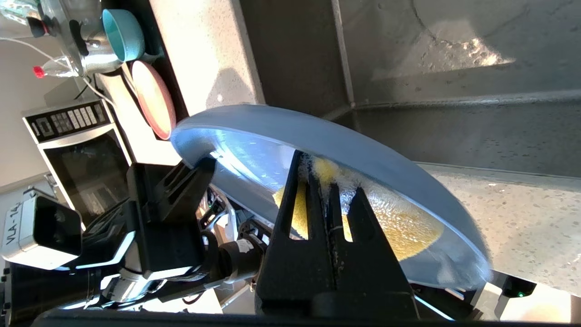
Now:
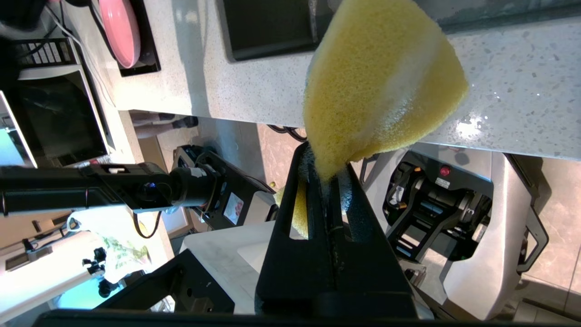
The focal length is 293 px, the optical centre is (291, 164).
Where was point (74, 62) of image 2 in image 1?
[108, 122]
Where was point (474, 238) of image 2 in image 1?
hidden
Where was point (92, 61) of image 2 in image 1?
[124, 120]
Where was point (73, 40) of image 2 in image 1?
[106, 101]
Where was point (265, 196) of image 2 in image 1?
hidden
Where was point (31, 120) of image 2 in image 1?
[74, 181]
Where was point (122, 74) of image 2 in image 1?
[157, 138]
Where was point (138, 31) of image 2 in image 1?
[172, 107]
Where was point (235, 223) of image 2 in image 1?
hidden
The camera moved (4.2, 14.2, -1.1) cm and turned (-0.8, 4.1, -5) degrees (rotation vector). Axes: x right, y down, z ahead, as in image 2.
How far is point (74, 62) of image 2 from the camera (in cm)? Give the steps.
Same point in image 1: (108, 122)
Lens distortion: small
Without the rotation = (108, 122) rotated by (0.8, -4.1, 5) degrees = (82, 98)
Parallax in y = 98 - 62 = 36 px
Pixels from centre = 98 - 164 = -66 px
Depth = (focal length × move down - pixels from centre × move ahead) / parallax = (293 × 14.2 - (-66) × (-1.1)) / 36 = (4160.6 - 72.6) / 36 = 4088 / 36 = 113.6 cm
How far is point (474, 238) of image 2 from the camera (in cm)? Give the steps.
Same point in image 1: hidden, so can't triangulate
Depth by eye ≈ 99.3 cm
